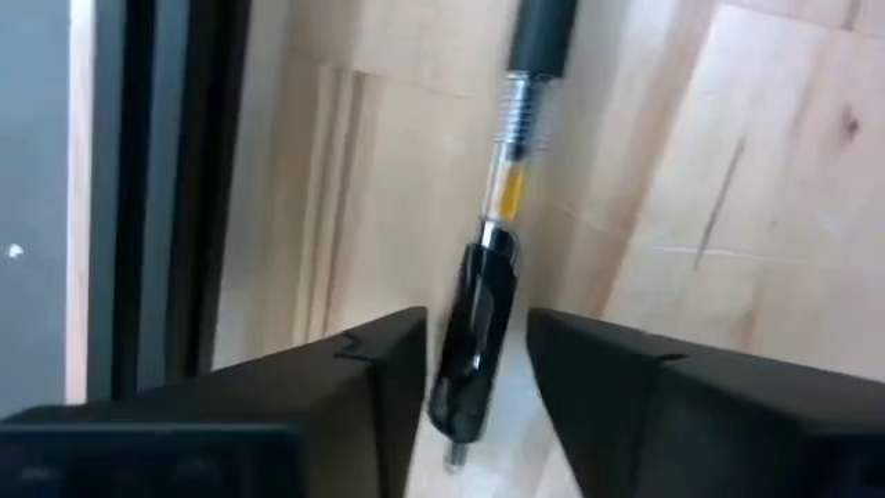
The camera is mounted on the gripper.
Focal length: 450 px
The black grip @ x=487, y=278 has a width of 1.2 centimeters.
